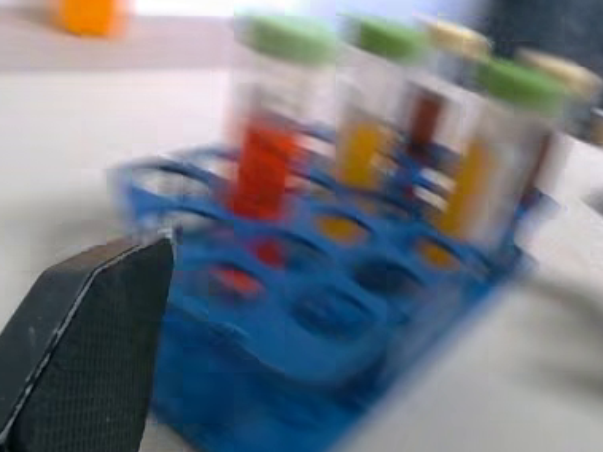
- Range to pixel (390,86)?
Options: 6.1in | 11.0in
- 11.0in
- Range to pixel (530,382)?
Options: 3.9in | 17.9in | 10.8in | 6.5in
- 10.8in
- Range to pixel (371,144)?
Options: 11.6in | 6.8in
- 11.6in
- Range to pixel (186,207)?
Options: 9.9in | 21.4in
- 9.9in
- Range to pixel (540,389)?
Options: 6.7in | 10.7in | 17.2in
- 10.7in
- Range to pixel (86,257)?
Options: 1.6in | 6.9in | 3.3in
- 3.3in
